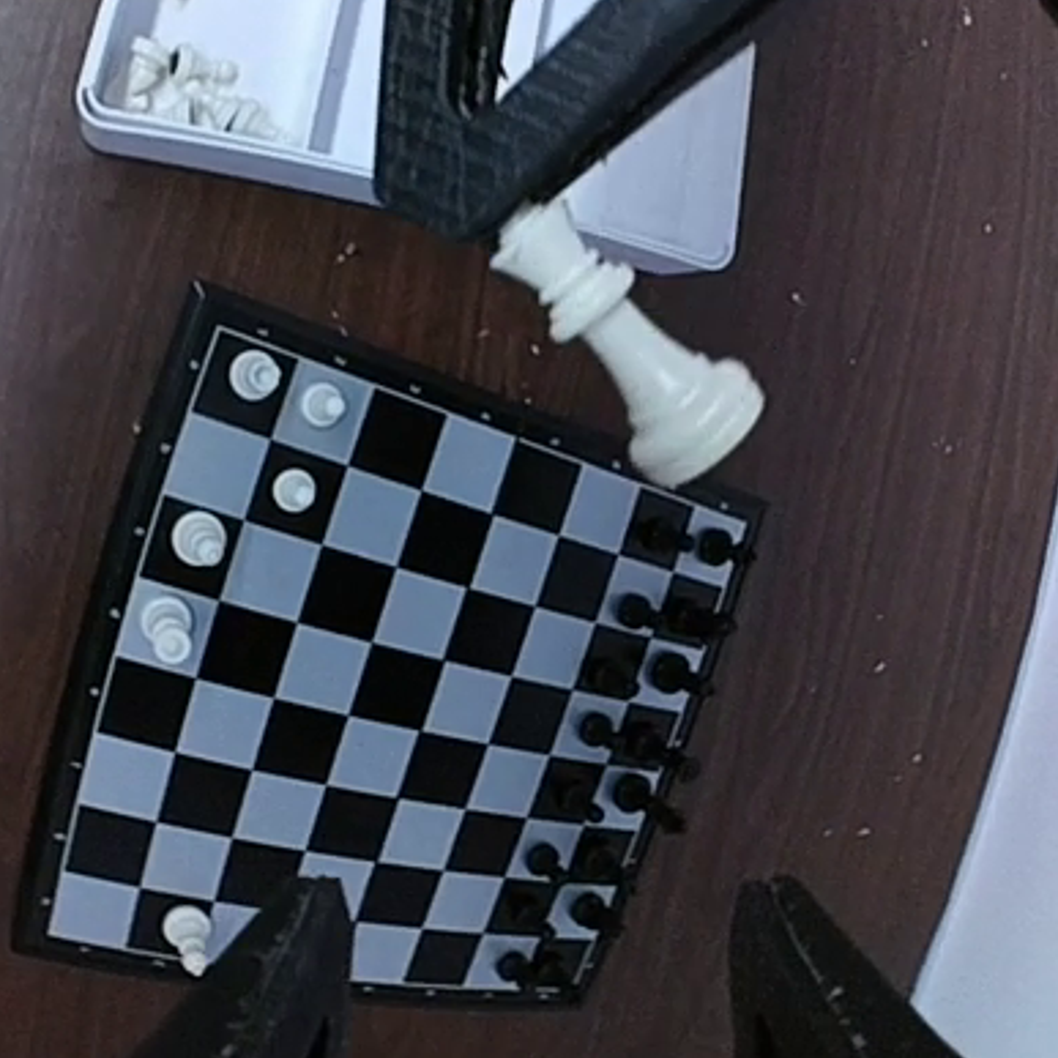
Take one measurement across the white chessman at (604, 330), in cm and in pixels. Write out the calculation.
Real size ≈ 4.1 cm
Edge pixels: (503, 229), (725, 451)
Size in the image = √((725 - 503)² + (451 - 229)²) = 314 px
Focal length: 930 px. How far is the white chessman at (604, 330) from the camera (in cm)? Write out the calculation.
Depth = focal length · real size / size in the image = 930 · 4.1 / 314 = 12.1 cm
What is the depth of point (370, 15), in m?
0.35
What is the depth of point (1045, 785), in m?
0.56
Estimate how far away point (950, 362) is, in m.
0.52
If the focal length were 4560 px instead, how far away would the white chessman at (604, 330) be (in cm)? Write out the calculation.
Depth = focal length · real size / size in the image = 4560 · 4.1 / 314 = 59.5 cm
